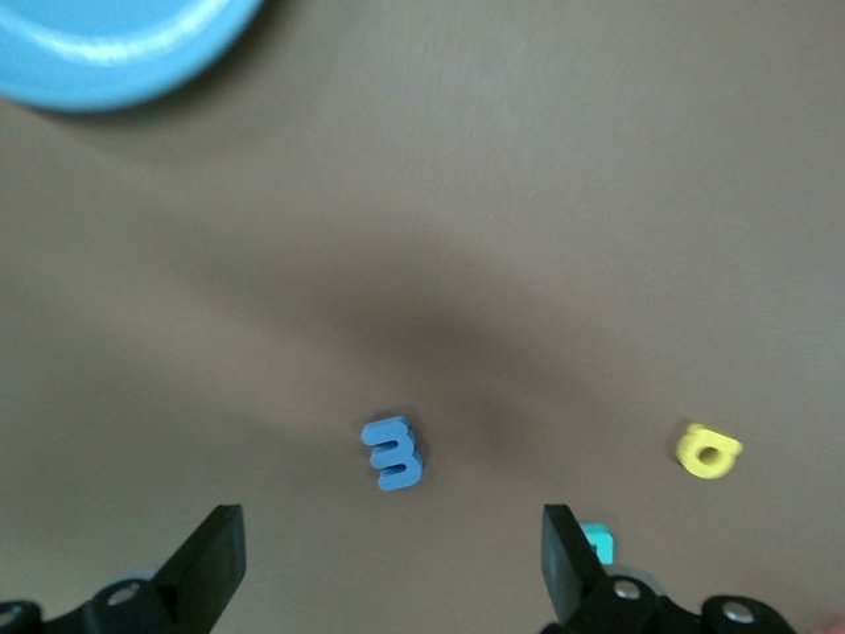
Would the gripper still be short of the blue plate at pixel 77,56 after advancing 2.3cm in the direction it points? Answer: Yep.
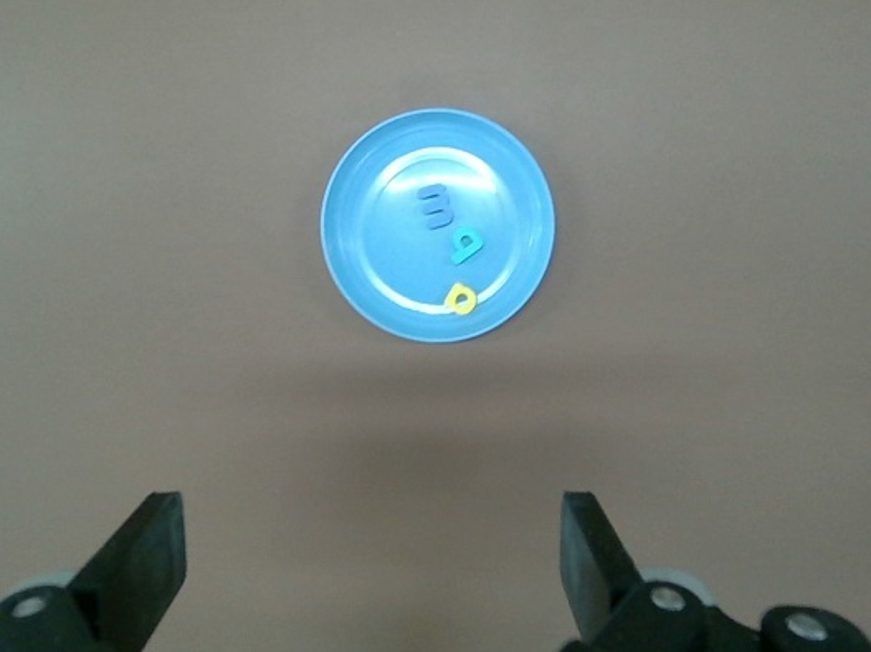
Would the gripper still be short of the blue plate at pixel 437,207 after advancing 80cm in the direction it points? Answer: Nope.
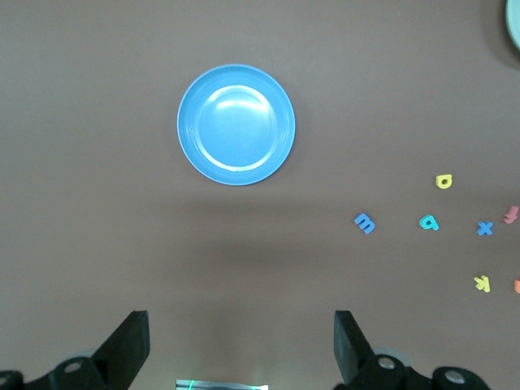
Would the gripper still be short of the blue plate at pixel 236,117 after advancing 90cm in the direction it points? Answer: Nope.
